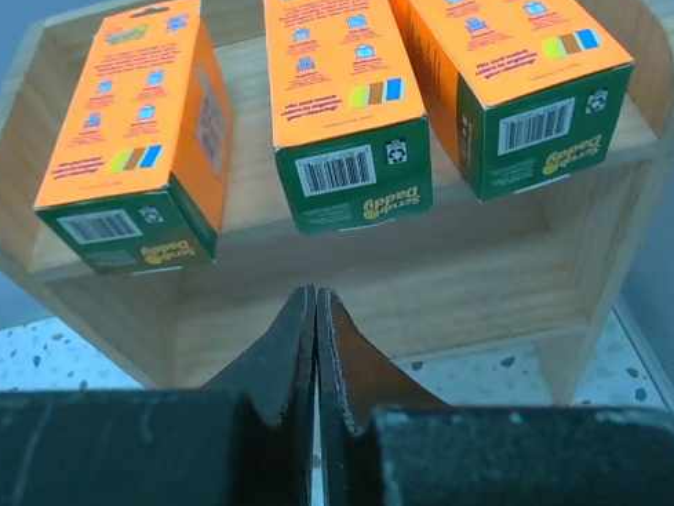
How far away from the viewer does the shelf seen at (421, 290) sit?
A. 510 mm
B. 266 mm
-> A. 510 mm
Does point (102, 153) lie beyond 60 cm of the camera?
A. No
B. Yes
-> A. No
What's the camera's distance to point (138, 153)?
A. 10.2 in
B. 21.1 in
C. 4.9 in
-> A. 10.2 in
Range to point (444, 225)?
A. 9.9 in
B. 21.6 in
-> B. 21.6 in
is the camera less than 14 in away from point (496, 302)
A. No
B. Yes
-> A. No
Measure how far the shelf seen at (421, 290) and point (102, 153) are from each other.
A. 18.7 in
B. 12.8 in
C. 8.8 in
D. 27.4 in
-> B. 12.8 in
